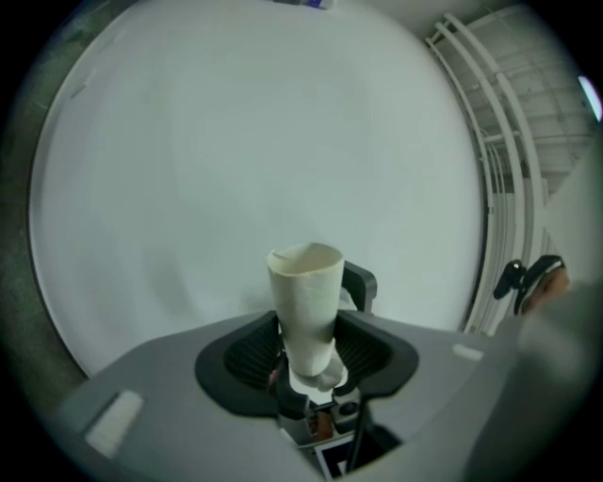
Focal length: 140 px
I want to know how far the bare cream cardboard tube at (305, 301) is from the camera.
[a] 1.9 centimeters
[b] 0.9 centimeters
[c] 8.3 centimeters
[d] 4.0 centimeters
[c]
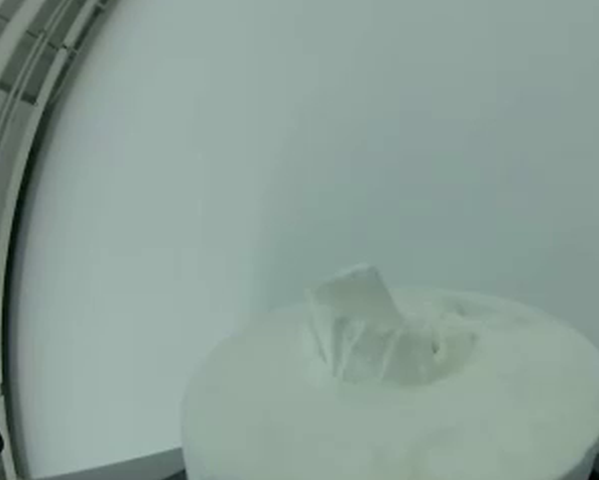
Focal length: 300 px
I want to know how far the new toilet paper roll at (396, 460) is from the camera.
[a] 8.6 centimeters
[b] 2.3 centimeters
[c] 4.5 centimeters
[c]
